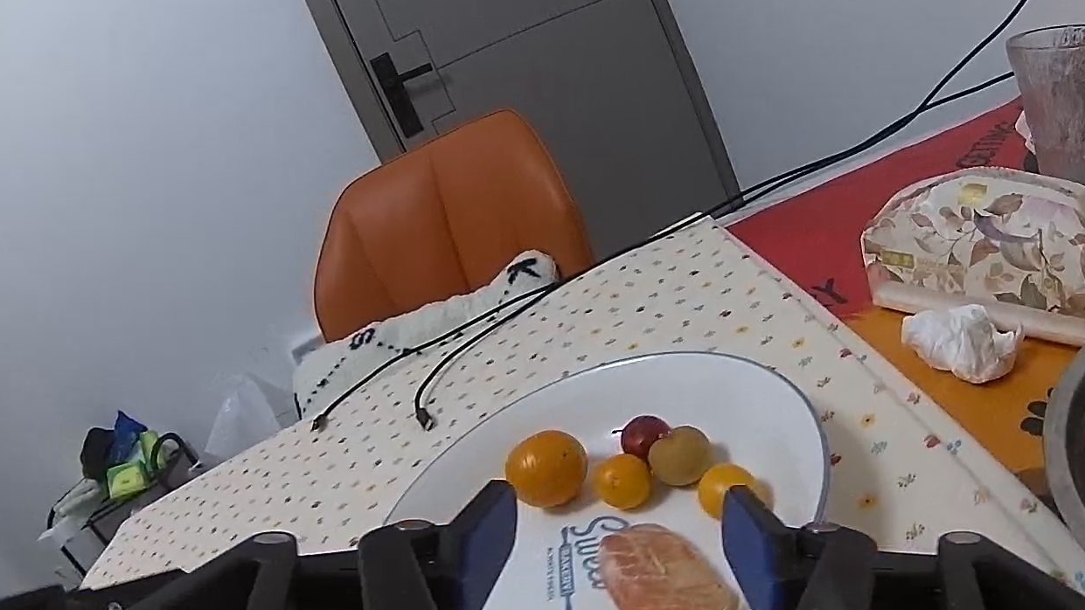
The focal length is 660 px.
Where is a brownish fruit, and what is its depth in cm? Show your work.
Pixel: (677, 459)
Endpoints: (656, 475), (707, 439)
Size in pixels = sqrt((707 - 656)**2 + (475 - 439)**2) = 62 px
Real size ~ 2.7 cm
Depth = focal length * real size / size in pixels = 660 * 2.7 / 62 = 28.7 cm
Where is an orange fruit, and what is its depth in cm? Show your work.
Pixel: (545, 471)
Endpoints: (527, 437), (569, 501)
Size in pixels = sqrt((569 - 527)**2 + (501 - 437)**2) = 77 px
Real size ~ 3.5 cm
Depth = focal length * real size / size in pixels = 660 * 3.5 / 77 = 30.0 cm
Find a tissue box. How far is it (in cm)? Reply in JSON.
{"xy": [1032, 246], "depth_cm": 25.6}
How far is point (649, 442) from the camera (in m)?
0.299
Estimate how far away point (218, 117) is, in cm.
146.8
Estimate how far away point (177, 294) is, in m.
1.595
